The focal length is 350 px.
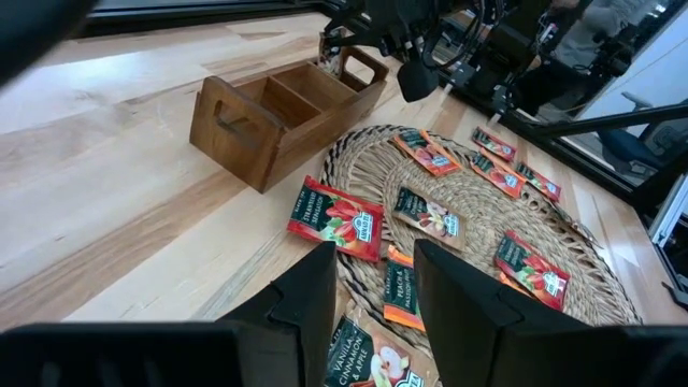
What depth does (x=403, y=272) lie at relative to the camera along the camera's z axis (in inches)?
10.58

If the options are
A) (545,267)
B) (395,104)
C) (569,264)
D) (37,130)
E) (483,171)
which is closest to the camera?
(37,130)

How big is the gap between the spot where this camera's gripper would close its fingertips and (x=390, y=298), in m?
0.149

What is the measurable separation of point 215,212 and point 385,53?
0.226 m

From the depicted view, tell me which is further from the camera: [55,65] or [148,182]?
[55,65]

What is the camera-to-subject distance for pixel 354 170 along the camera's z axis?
1.143ft

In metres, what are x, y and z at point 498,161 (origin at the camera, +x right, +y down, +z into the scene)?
(0.221, -0.050, 0.505)

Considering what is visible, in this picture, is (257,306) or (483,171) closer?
(257,306)

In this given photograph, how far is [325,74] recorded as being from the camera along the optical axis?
0.378 meters

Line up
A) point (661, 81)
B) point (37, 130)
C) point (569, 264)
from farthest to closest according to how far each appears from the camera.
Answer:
point (661, 81) → point (569, 264) → point (37, 130)

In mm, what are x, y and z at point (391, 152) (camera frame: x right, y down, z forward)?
(53, -51, 406)

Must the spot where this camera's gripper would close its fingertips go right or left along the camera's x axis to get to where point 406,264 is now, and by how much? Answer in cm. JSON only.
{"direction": "right", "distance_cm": 3.8}

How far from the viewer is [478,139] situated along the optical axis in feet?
1.835

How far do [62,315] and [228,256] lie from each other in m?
0.087

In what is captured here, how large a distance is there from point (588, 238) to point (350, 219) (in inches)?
14.62

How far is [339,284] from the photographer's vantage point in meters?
0.246

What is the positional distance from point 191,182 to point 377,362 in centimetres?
18.1

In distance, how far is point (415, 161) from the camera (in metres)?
0.411

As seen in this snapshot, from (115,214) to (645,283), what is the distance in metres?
0.596

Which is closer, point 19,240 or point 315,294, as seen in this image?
point 315,294

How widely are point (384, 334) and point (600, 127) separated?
624 mm

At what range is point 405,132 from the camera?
1.474 feet

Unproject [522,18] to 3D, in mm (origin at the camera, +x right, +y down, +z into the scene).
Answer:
(290, -291, 566)

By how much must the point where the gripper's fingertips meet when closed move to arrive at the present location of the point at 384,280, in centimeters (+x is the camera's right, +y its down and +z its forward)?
(1.8, 4.3, 15.0)

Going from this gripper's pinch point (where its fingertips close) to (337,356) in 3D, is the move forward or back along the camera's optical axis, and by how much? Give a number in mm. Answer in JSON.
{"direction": "forward", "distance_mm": 95}

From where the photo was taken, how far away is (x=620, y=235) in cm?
53.2

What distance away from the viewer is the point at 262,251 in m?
0.241
